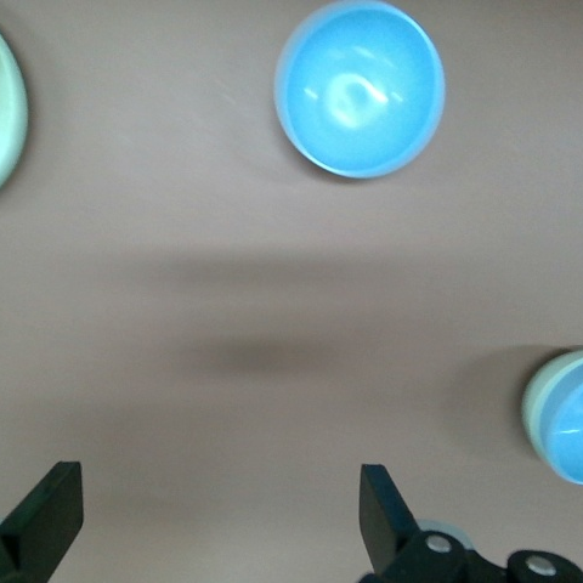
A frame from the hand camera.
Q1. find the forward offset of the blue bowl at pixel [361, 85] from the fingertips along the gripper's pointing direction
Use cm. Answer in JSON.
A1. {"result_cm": 27.7}

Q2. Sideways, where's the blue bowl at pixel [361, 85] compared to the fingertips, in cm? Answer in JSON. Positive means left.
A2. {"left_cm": -10.7}

